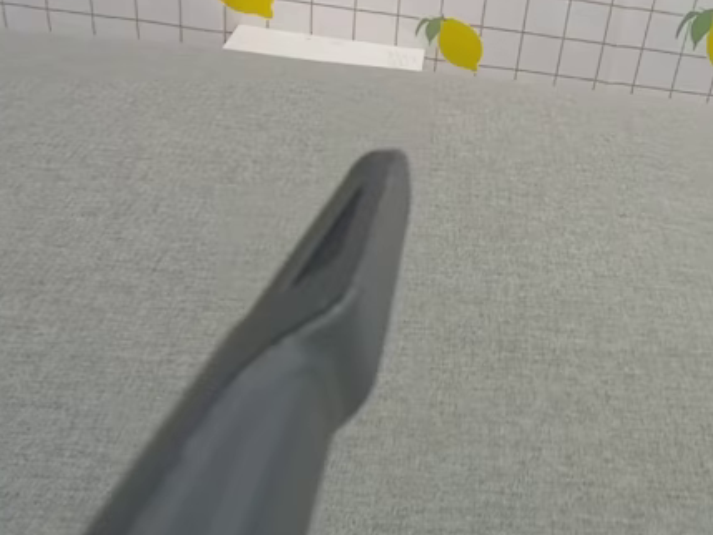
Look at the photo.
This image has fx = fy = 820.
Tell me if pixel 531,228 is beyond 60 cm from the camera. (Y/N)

N.

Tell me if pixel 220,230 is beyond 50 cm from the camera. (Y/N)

N.

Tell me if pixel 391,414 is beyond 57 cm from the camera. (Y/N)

N.

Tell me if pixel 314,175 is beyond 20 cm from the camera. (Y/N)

Y.

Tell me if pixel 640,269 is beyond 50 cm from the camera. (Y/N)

N.

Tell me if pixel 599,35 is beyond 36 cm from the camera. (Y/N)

Y.

